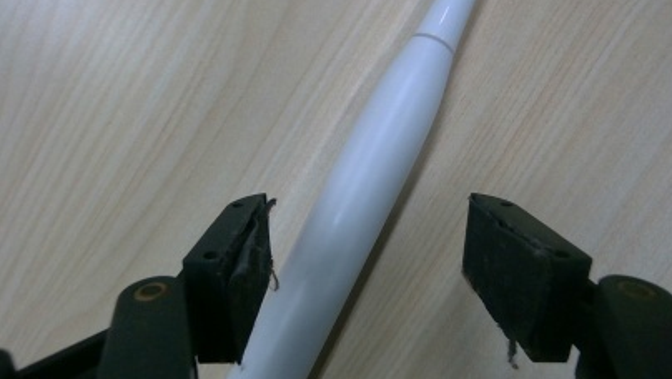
### Which object has the greater depth, the stick @ (378, 150) or point (44, 315)?
1: point (44, 315) 2: the stick @ (378, 150)
1

### How much extra depth does point (80, 175) have over point (173, 300)?
1: 68 mm 2: 47 mm 3: 33 mm 4: 98 mm
4

### Relative to the camera, is point (232, 348) nearer than point (162, 162)?
1: Yes 2: No
1

### Say the depth of point (626, 87).
1: 48 mm 2: 77 mm 3: 122 mm 4: 31 mm
3

### distance from camera to point (313, 62)?
1: 144 mm 2: 66 mm
1

